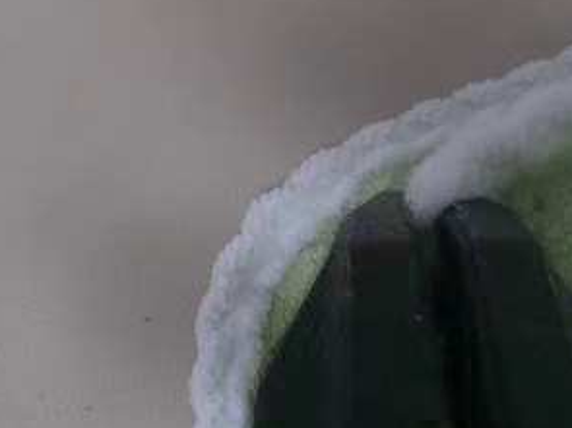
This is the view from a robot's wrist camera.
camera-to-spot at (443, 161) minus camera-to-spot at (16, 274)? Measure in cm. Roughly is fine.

-3 centimeters

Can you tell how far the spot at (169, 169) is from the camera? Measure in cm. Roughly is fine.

12 centimeters

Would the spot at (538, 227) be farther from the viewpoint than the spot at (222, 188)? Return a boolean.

false

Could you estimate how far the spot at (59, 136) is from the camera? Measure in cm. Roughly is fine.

13 centimeters

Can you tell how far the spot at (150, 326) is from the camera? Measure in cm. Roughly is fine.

12 centimeters

